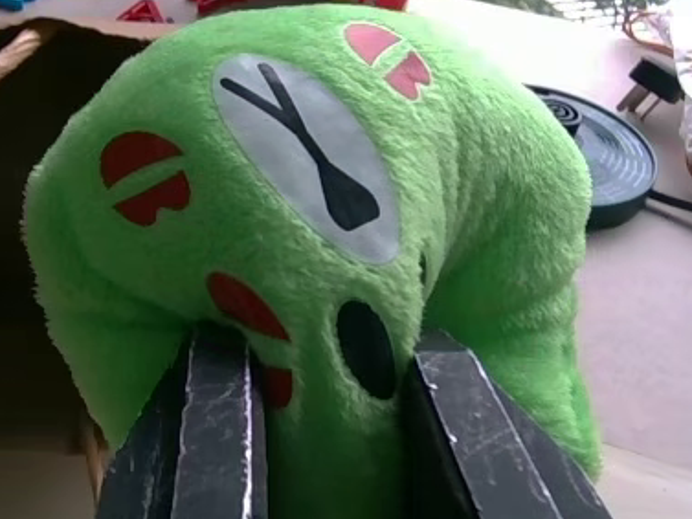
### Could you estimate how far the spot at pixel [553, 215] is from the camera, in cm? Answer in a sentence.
The range from the camera to the spot at pixel [553, 215] is 10.2 cm.

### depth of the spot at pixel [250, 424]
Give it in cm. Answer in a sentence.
The spot at pixel [250, 424] sits 6.7 cm from the camera.

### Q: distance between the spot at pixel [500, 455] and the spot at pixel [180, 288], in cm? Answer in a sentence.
A straight line from the spot at pixel [500, 455] to the spot at pixel [180, 288] would be 3.8 cm long.

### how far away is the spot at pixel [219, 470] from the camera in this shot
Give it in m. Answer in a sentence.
Measured from the camera, the spot at pixel [219, 470] is 0.061 m away.

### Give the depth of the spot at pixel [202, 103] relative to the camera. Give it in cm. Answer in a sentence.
From the viewpoint of this photo, the spot at pixel [202, 103] is 8.2 cm away.

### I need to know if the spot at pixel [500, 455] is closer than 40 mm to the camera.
No.

